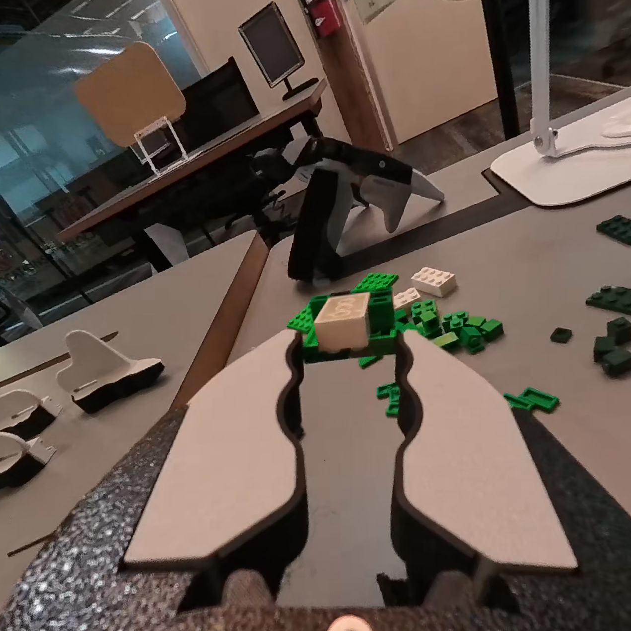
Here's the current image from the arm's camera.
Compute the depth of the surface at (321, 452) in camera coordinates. 21.7cm
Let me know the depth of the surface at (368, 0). 28.6cm
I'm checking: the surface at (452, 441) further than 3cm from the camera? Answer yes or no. Yes
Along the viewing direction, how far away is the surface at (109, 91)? 162.0cm
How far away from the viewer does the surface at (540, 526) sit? 6.1cm
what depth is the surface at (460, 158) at 263.0cm
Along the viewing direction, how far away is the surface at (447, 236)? 35.8cm
